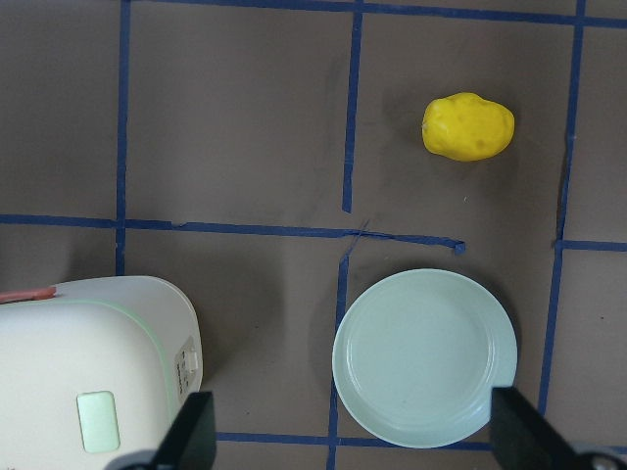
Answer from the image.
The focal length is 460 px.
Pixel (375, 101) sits 48.8 centimetres from the camera.
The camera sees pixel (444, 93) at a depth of 48.8 centimetres.
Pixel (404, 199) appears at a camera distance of 49.9 centimetres.
